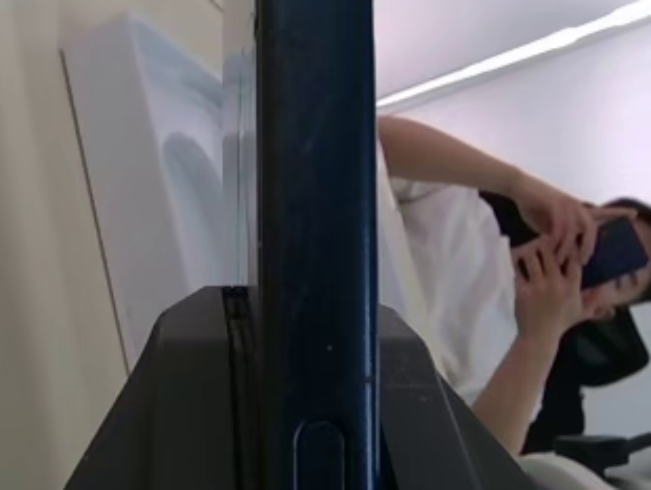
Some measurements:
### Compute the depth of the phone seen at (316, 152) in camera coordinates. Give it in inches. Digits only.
2.5

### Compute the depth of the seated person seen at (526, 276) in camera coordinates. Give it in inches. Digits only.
41.7

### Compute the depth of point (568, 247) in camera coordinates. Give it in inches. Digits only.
41.0

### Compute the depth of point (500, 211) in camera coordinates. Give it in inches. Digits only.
46.8

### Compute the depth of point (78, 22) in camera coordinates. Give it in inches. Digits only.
11.0

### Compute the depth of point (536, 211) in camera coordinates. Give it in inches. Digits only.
42.0

